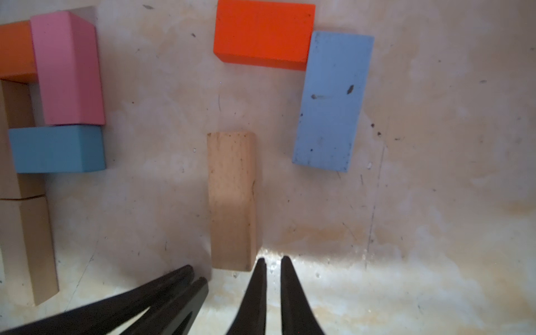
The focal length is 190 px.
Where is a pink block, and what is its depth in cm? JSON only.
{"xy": [64, 35], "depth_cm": 10.9}
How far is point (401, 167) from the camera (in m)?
0.10
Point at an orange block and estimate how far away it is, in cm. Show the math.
Position in the image: (263, 31)
Edges: (215, 28), (310, 37)
Size in the image = sqrt((310 - 215)^2 + (37 - 28)^2) = 95 px
Physical size: about 4.9 cm
Depth = focal length * physical size / size in the image = 190 * 4.9 / 95 = 9.8 cm
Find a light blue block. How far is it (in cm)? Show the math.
Position in the image: (339, 52)
Edges: (302, 95), (361, 105)
Size in the image = sqrt((361 - 302)^2 + (105 - 95)^2) = 60 px
Physical size: about 2.8 cm
Depth = focal length * physical size / size in the image = 190 * 2.8 / 60 = 8.9 cm
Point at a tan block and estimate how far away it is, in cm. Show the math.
Position in the image: (231, 147)
Edges: (231, 132), (233, 269)
Size in the image = sqrt((233 - 231)^2 + (269 - 132)^2) = 137 px
Physical size: about 7.4 cm
Depth = focal length * physical size / size in the image = 190 * 7.4 / 137 = 10.3 cm
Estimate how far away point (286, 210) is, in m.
0.12
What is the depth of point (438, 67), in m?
0.10
